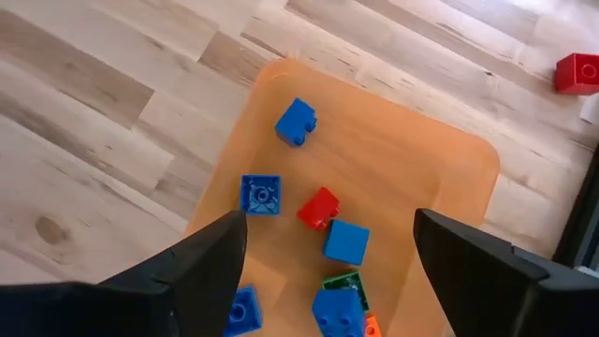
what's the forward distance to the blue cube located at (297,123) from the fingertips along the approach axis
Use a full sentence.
For the fingertips to be even with the blue cube located at (297,123), the arm must advance 15.4 cm.

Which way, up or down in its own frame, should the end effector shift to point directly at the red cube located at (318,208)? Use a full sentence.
To aim directly at the red cube located at (318,208), the end effector must shift, in its own frame, down.

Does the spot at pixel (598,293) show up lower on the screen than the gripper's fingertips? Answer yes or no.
Yes.

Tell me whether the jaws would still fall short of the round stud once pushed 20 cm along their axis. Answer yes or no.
No

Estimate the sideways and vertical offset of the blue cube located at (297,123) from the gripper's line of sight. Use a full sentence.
Relative to where the gripper currently aims, the blue cube located at (297,123) lies 1.8 cm left and 0.3 cm up.

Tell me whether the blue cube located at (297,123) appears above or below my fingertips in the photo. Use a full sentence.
The blue cube located at (297,123) appears above the fingertips in the photo.

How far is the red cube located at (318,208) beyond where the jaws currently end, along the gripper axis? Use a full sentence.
The remaining forward travel before the fingers are even with the red cube located at (318,208) is 12.2 cm.

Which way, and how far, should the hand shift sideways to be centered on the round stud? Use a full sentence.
In the left-right direction, the round stud is displaced from the claw by 4.7 cm left.

